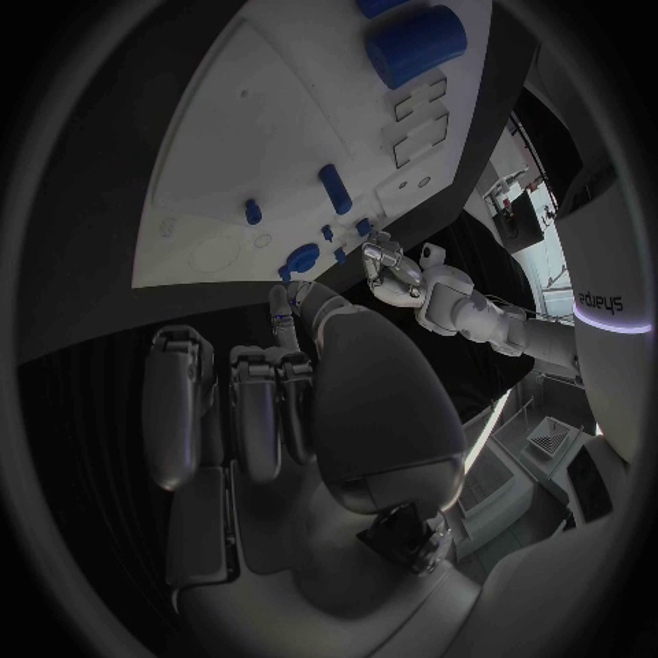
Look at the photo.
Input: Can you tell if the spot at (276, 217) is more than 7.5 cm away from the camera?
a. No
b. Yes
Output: b
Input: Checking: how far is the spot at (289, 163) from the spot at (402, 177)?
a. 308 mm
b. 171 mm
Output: b
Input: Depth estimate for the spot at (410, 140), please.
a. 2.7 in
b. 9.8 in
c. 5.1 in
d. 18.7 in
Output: c
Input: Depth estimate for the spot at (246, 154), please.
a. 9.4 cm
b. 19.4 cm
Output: a
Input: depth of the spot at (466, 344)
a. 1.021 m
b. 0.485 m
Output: a
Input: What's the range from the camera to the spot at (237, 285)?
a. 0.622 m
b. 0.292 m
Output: b
